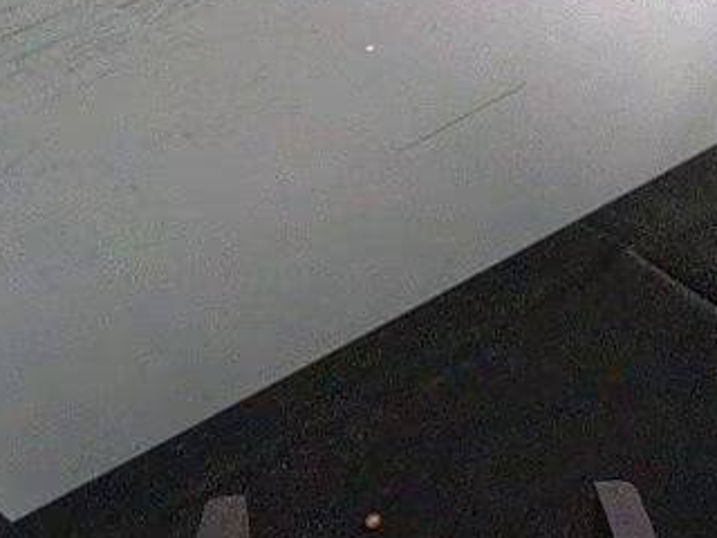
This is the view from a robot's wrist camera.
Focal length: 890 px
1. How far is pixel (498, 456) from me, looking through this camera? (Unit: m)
0.341 m
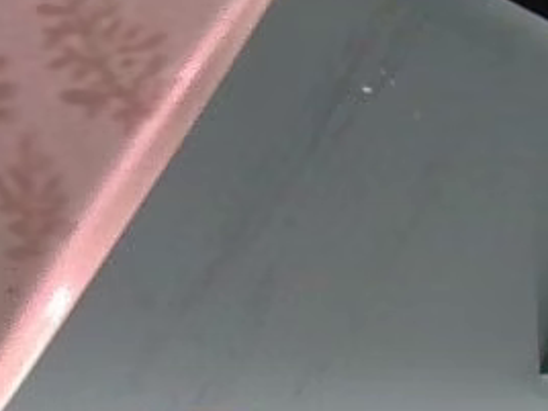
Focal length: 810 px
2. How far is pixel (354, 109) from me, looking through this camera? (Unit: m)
0.833 m
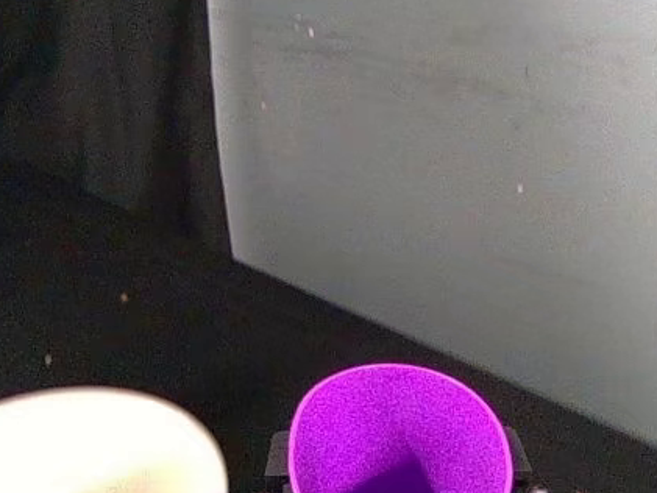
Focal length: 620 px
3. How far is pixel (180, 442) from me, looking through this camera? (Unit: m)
0.263 m
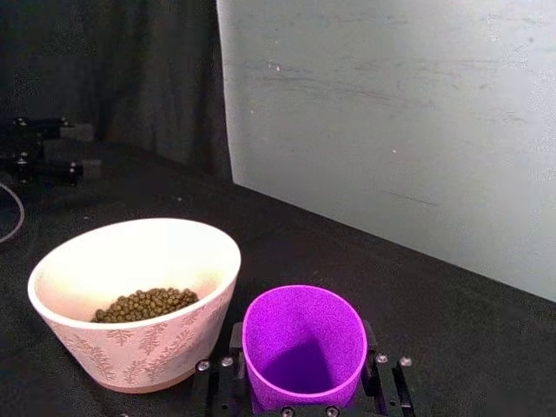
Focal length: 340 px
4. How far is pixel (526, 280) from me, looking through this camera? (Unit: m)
0.615 m
